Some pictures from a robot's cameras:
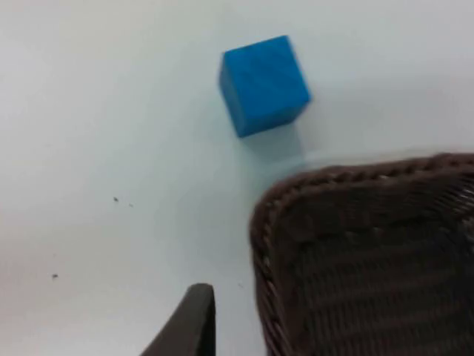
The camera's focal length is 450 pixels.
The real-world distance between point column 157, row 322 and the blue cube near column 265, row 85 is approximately 18 cm.
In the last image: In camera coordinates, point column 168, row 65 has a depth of 35 cm.
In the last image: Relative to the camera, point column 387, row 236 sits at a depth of 33 cm.
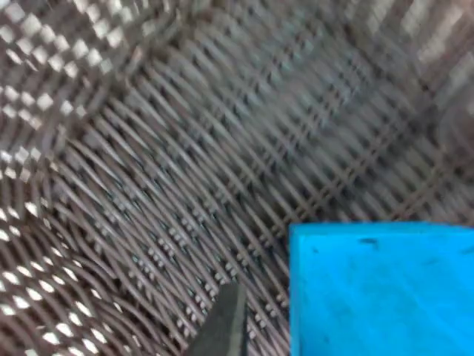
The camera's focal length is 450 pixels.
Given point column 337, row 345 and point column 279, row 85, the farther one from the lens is point column 279, row 85.
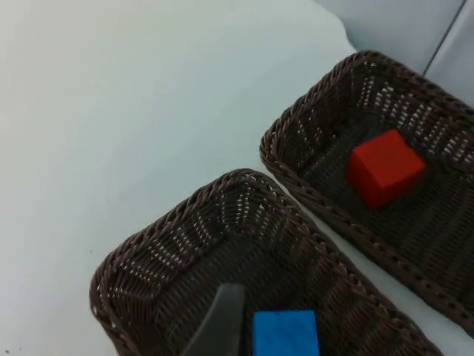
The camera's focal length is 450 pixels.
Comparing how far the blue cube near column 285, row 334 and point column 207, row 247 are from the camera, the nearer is the blue cube near column 285, row 334.
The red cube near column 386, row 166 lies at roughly 42 cm from the camera.
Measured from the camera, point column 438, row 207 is 46 cm away.
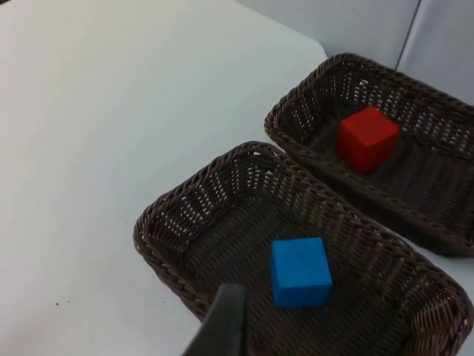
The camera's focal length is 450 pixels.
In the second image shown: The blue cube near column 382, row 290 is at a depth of 11 cm.
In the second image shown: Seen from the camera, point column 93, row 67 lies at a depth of 16 cm.
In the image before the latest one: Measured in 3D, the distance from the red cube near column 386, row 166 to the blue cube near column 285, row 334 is 18 cm.
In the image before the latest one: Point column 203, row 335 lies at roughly 9 cm from the camera.
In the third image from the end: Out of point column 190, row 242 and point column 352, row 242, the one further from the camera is point column 190, row 242.
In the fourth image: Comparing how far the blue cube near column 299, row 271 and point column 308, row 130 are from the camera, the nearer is the blue cube near column 299, row 271.
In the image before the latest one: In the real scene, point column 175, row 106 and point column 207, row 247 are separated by 19 cm, point to point.
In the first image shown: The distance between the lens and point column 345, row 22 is 38 cm.
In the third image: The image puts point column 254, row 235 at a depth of 45 cm.
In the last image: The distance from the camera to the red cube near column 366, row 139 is 51 cm.
